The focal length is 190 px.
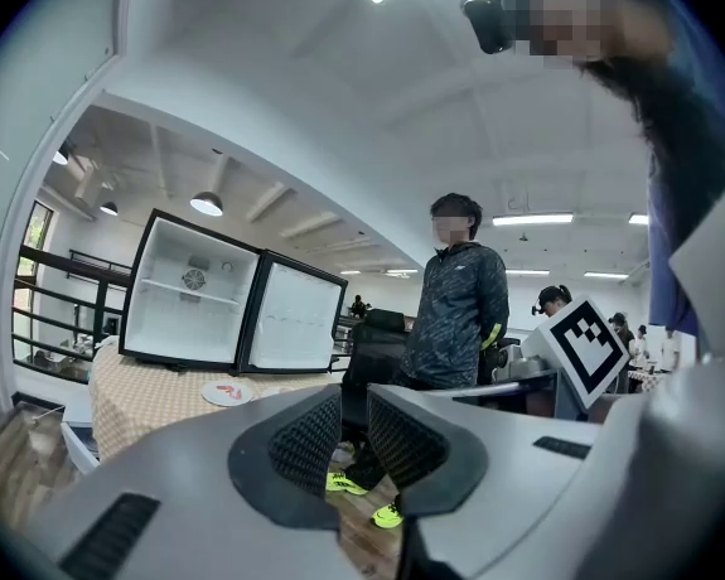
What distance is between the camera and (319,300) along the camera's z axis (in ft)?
2.688

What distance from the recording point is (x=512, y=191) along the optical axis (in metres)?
2.719

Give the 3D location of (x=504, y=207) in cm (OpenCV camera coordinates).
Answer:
(289.2, -166.2, 319.8)

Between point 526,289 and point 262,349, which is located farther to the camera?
point 526,289

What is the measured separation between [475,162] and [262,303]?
344.8cm

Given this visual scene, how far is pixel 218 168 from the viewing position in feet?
9.398

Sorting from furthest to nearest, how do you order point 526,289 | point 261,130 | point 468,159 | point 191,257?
1. point 526,289
2. point 468,159
3. point 261,130
4. point 191,257

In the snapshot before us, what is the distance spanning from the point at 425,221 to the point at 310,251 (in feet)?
12.017

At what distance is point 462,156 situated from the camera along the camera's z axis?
7.849 feet

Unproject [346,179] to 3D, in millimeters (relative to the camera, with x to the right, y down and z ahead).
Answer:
(-181, -1279, 2017)

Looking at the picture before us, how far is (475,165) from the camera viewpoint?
2.472 metres

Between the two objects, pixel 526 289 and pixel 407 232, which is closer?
pixel 407 232

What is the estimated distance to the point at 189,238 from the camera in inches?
20.53

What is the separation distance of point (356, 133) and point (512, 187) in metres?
2.772

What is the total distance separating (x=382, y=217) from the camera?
2521mm

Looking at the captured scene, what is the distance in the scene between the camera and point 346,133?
1.994m

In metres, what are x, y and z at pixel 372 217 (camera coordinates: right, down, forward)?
(0.134, -0.933, 2.359)

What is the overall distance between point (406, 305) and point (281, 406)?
549.5 centimetres

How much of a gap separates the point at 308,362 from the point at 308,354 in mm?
36

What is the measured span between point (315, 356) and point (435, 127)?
3023 mm

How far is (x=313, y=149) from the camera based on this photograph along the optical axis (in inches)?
65.90

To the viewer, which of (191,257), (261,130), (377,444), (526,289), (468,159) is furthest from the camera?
(526,289)

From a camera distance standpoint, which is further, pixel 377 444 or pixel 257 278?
pixel 257 278
